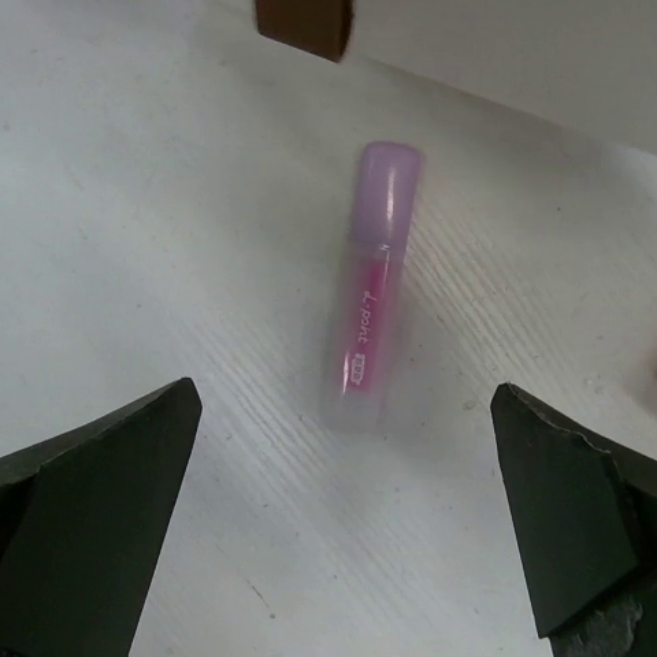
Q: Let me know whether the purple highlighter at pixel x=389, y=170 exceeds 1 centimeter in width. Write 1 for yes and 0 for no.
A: 1
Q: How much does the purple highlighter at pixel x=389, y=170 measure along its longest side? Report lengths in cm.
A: 11.8
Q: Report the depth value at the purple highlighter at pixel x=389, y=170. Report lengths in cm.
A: 21.0
